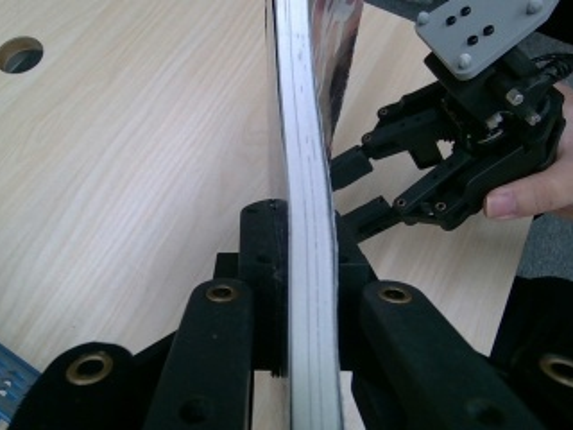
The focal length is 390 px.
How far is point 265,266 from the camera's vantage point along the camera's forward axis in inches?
3.24

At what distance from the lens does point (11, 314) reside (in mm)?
289

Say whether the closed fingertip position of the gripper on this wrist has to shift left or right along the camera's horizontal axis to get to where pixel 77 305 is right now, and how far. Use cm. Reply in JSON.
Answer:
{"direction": "left", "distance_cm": 16.8}

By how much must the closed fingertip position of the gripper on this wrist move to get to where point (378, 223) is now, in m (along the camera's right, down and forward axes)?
(0.056, -0.001, 0.134)

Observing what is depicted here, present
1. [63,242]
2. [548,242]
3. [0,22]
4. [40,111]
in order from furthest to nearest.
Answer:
1. [548,242]
2. [0,22]
3. [40,111]
4. [63,242]

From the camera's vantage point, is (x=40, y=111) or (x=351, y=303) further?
(x=40, y=111)

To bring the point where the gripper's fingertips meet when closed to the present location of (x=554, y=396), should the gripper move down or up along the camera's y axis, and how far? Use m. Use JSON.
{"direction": "down", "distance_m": 0.018}

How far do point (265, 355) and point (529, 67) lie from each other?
19.5cm

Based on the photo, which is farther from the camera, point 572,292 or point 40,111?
point 572,292

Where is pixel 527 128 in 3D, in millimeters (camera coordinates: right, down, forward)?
(123, -45, 210)

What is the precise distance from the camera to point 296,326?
6.4cm

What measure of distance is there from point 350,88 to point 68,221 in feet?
0.97

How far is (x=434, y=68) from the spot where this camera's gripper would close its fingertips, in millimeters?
165

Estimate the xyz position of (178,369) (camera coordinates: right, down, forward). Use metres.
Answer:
(-0.015, 0.022, 0.054)

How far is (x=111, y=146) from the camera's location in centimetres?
35.1

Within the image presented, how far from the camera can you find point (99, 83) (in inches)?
14.75

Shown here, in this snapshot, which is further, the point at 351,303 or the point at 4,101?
the point at 4,101

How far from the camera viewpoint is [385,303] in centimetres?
7.3

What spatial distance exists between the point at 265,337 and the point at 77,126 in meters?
0.35

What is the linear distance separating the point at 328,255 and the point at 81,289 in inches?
11.67

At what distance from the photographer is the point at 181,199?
34.0 cm

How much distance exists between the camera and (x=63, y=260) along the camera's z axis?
309mm

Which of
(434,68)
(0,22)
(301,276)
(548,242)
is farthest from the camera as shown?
(548,242)

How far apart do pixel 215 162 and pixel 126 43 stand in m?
0.17

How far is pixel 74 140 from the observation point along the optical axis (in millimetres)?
349

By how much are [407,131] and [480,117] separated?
0.05 m

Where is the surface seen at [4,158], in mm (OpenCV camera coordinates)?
(-262, -52, 336)
